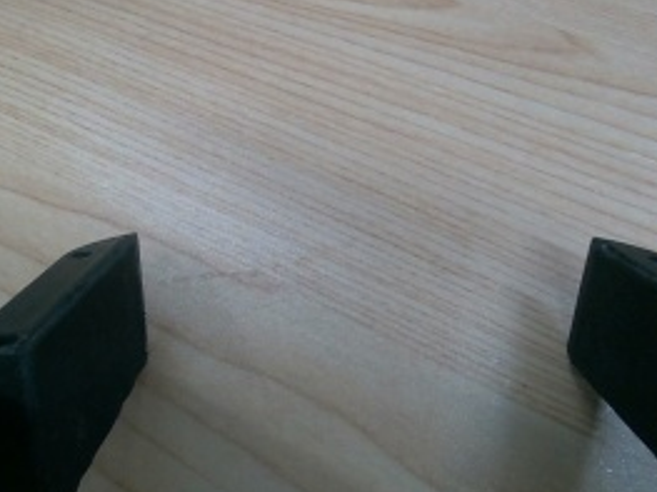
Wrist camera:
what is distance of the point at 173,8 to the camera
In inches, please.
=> That's 5.6 in.
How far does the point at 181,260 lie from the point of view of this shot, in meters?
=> 0.109 m, roughly.
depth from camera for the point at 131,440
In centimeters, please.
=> The point at 131,440 sits about 9.3 cm away.
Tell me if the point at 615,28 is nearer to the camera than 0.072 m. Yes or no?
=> no
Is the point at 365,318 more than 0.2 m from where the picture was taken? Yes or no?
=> no
